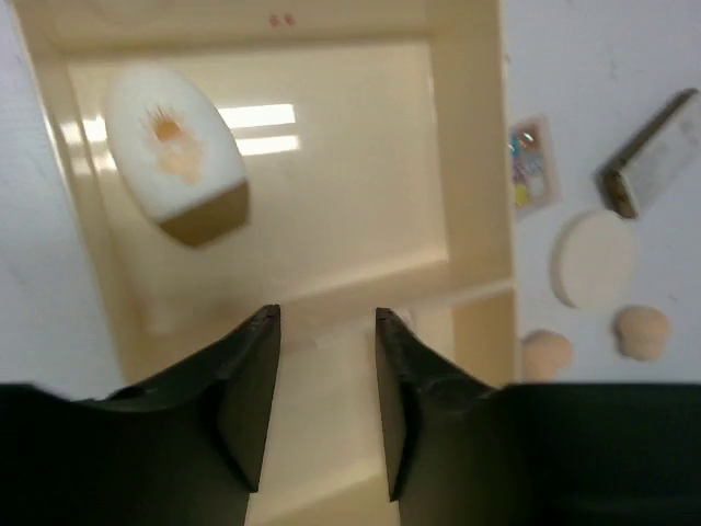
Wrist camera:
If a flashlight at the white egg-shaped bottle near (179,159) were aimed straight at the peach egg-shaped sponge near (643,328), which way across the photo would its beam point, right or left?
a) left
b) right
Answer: b
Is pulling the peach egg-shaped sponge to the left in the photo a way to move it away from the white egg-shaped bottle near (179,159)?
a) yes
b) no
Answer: b
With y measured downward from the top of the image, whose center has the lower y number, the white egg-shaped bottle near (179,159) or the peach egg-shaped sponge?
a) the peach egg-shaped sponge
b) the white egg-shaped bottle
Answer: b
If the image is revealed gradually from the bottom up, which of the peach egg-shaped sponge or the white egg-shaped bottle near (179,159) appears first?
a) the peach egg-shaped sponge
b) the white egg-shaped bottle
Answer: a
